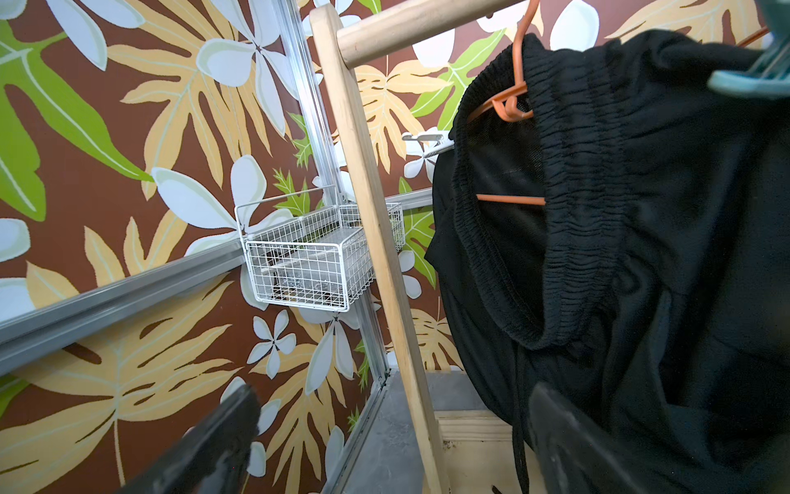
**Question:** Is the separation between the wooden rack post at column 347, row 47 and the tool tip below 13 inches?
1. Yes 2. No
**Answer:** 1

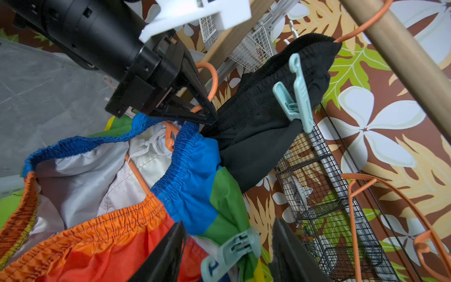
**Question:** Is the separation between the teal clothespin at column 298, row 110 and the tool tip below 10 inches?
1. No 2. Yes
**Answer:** 2

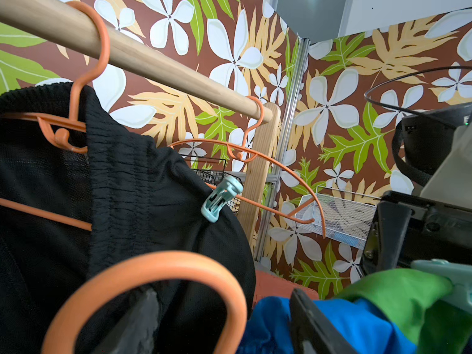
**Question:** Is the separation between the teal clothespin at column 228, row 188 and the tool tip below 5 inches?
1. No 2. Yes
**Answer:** 2

